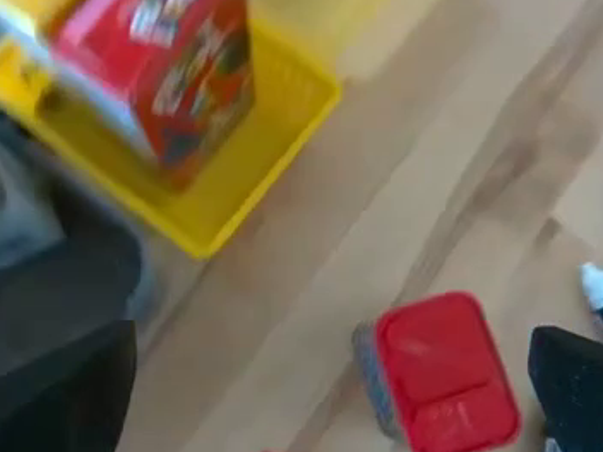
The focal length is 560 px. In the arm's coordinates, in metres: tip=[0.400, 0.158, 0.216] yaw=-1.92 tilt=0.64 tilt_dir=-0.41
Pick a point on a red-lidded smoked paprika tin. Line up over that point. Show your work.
Red-lidded smoked paprika tin: pixel (439, 389)
Going straight down, the gripper lands at: (291, 389)
Offset right in the picture: about 0.055 m
Offset up in the picture: about -0.003 m
Picture right, in the arm's axes = (cos(yaw), sin(yaw)) = (cos(-1.92), sin(-1.92)) = (-0.342, -0.940)
Picture up, in the arm's axes = (-sin(yaw), cos(yaw)) = (0.940, -0.342)
Move = offset right * picture right + offset up * picture up = 0.055 * (-0.342, -0.940) + (-0.003) * (0.940, -0.342) = (-0.022, -0.051) m
Target = tip + move = (0.400, 0.158) + (-0.022, -0.051) = (0.378, 0.107) m
Distance to move = sqrt((-0.022)^2 + (-0.051)^2) = 0.056 m
Lined up already (within 0.02 m)? 0.056 >= 0.02, so no
